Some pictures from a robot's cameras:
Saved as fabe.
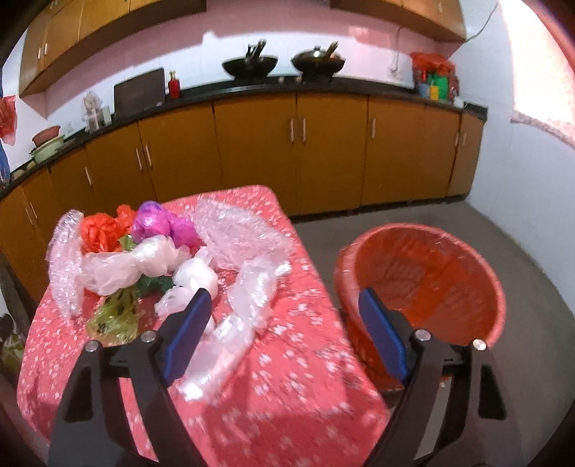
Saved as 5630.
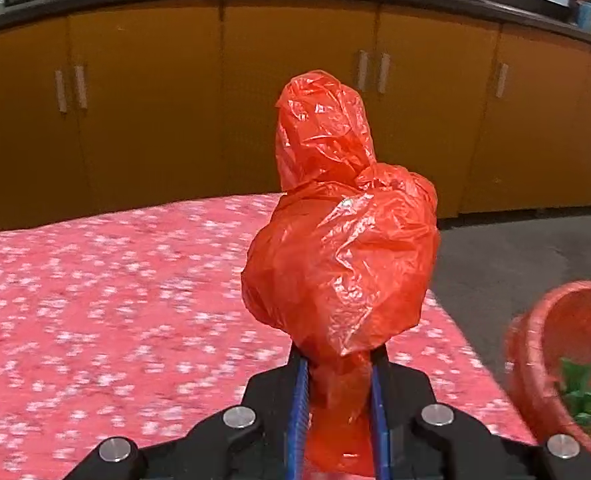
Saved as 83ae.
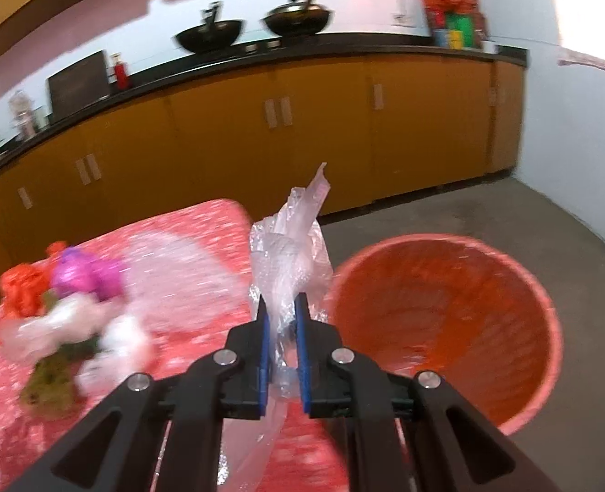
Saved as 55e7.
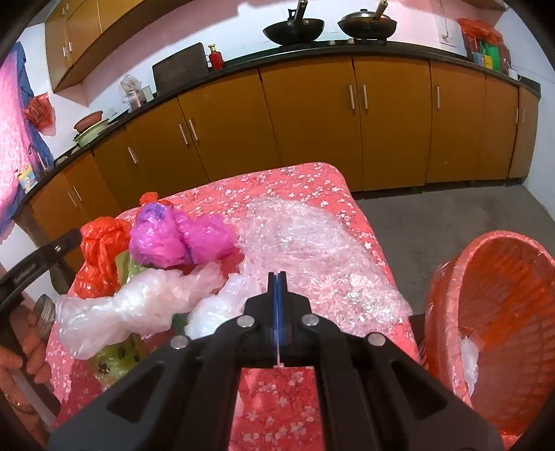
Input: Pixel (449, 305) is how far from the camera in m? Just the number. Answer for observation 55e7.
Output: 0.132
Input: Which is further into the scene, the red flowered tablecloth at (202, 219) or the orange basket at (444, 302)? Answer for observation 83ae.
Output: red flowered tablecloth
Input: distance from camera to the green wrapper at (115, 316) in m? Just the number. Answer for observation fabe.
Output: 0.191
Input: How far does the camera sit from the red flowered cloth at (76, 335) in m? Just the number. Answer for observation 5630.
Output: 0.320
